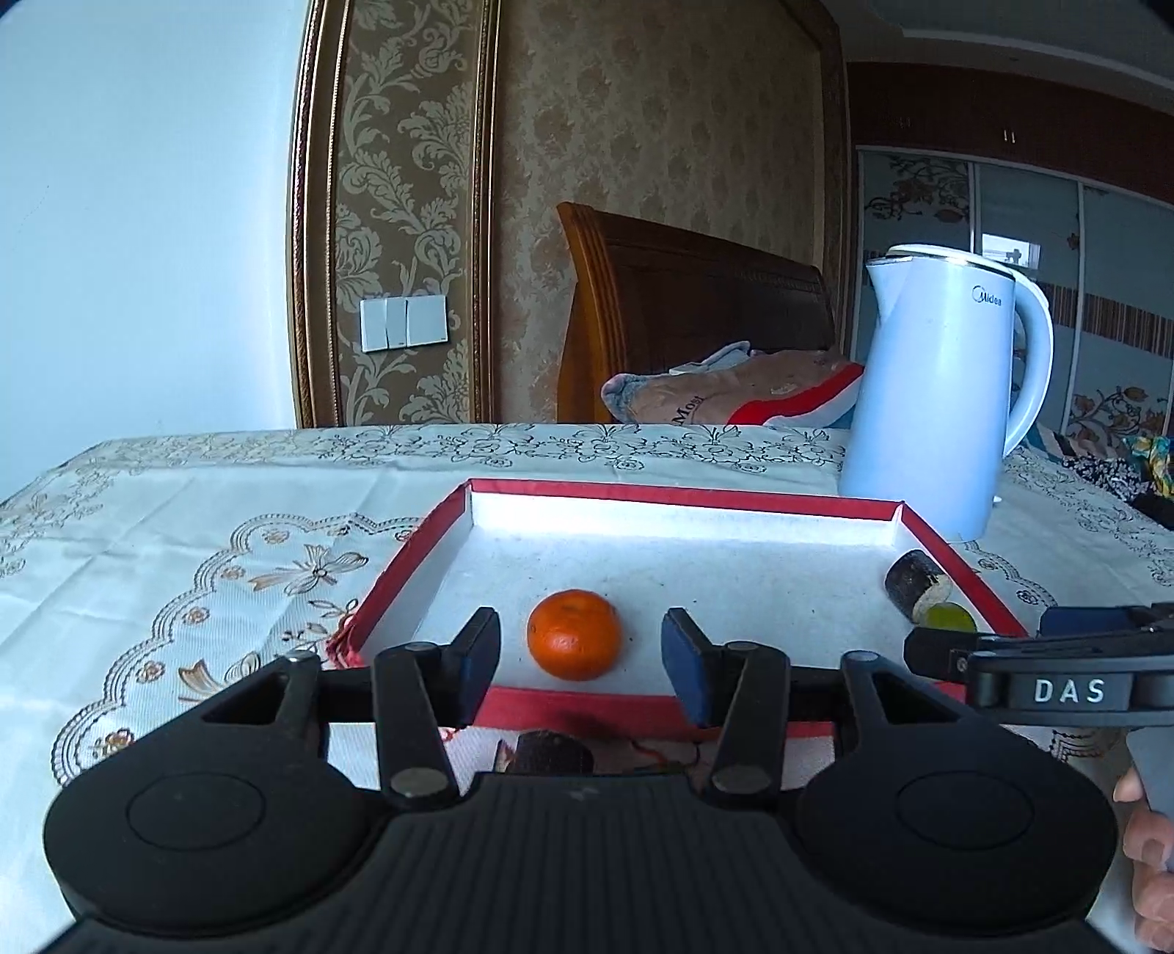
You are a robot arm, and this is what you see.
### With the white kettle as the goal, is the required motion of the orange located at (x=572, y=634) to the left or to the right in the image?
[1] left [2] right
2

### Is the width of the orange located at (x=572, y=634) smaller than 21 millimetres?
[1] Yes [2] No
2

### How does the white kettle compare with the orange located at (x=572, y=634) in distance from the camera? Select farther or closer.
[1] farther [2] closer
1

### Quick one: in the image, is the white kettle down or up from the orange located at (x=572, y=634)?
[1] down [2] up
2

